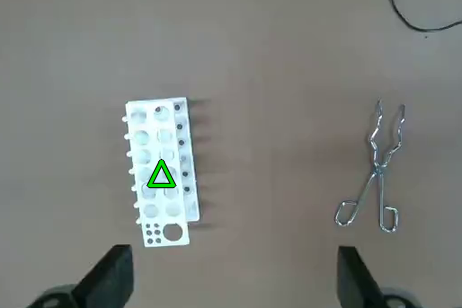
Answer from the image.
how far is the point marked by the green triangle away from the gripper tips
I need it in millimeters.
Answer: 385mm.
